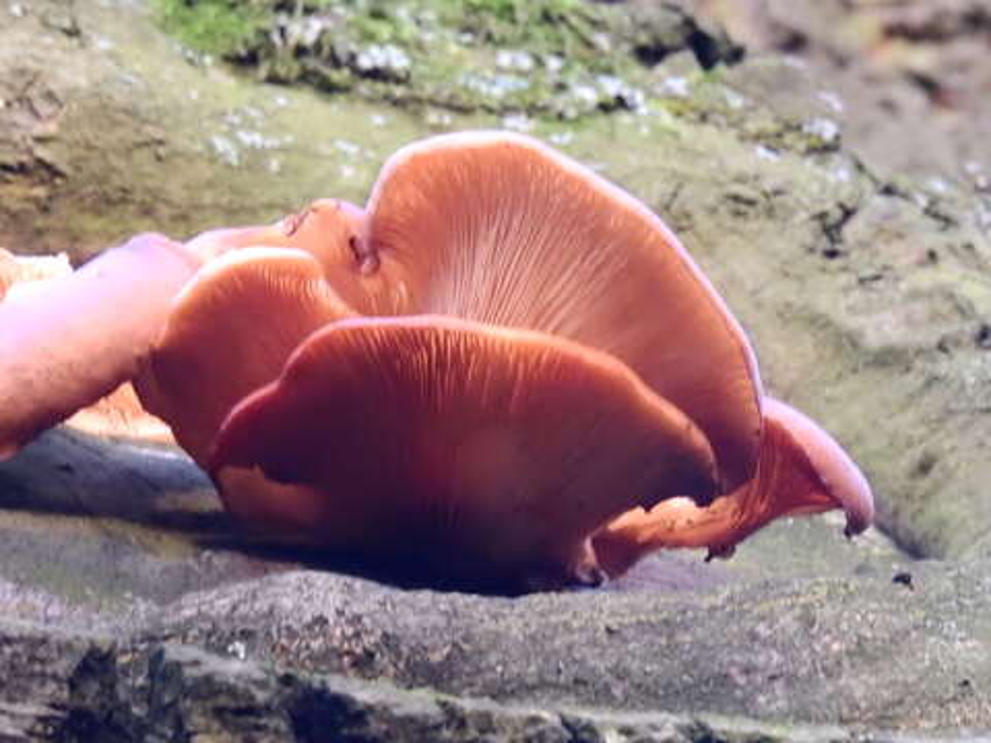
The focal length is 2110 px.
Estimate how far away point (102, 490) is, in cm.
33.4
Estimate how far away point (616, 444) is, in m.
0.30
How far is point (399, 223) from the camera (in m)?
0.31
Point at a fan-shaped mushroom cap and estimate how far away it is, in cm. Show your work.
Pixel: (463, 440)
Edges: (224, 424), (711, 465)
Apparent size = √((711 − 224)² + (465 − 424)²) = 489 px
Physical size ≈ 7.0 cm
Distance from the camera = focal length × physical size / apparent size = 2110 × 7.0 / 489 = 30.2 cm
